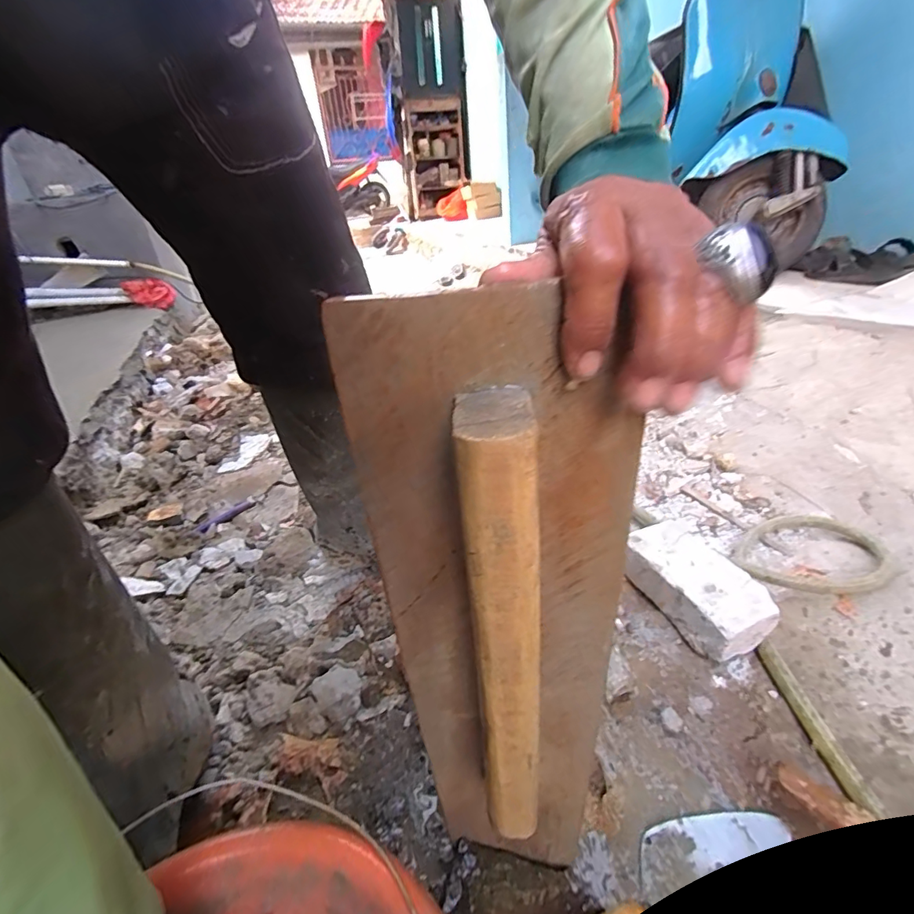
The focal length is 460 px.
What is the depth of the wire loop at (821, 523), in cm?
74.8
